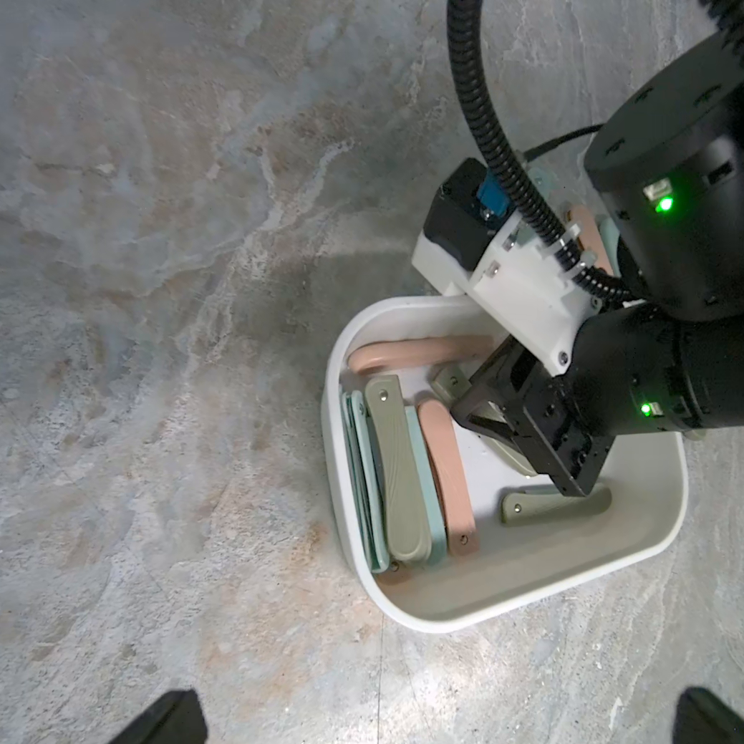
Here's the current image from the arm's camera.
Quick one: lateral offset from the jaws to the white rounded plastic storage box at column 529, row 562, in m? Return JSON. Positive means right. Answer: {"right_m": 0.062}
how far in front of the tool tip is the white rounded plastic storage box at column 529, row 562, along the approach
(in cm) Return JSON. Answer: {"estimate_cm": 17.6}
